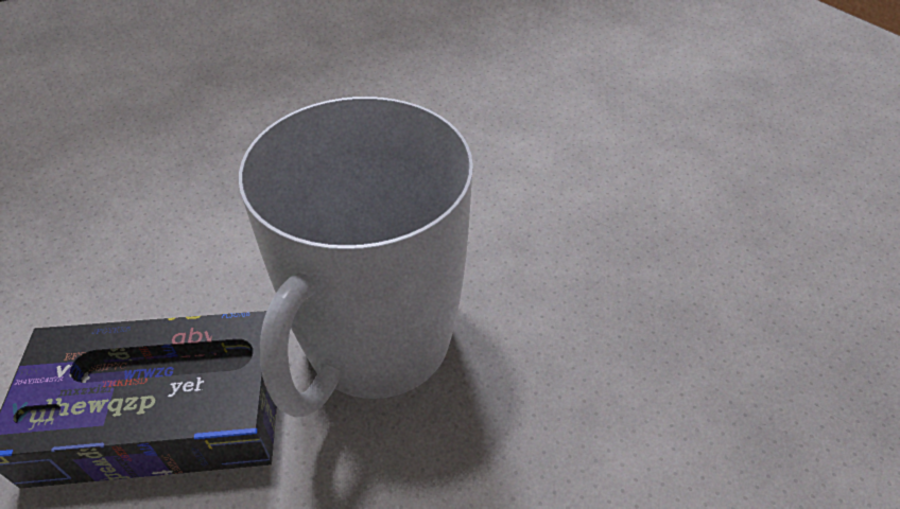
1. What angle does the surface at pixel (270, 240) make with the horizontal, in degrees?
90
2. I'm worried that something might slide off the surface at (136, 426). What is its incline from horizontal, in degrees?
0
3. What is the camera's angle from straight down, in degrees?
42
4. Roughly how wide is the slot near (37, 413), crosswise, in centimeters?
0.8
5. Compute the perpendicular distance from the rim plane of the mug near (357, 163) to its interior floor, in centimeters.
11.6
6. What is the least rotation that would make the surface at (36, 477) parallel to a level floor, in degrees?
90
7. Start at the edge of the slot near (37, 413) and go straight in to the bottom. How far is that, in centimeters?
0.4
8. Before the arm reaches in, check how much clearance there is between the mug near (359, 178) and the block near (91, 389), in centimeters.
0.8
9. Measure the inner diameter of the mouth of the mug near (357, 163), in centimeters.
8.8
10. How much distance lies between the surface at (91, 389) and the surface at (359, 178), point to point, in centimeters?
15.2
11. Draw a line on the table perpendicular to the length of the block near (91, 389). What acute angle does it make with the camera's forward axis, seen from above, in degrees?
6
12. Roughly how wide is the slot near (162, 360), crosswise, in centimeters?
1.7
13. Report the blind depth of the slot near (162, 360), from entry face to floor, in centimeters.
1.1
